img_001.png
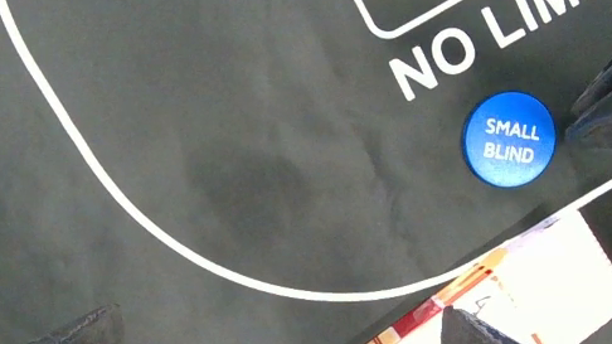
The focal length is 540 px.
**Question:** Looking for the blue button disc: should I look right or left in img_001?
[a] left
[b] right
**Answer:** b

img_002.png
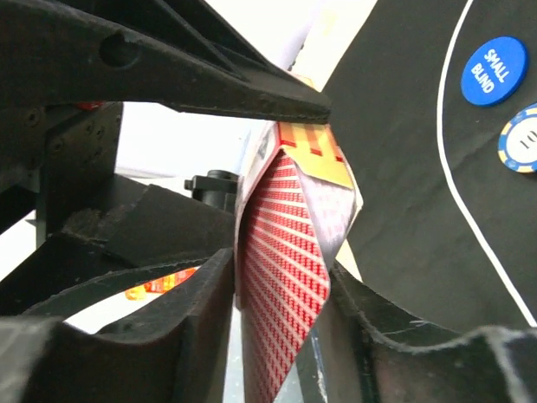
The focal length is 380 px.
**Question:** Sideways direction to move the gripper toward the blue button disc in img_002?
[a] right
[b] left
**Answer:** a

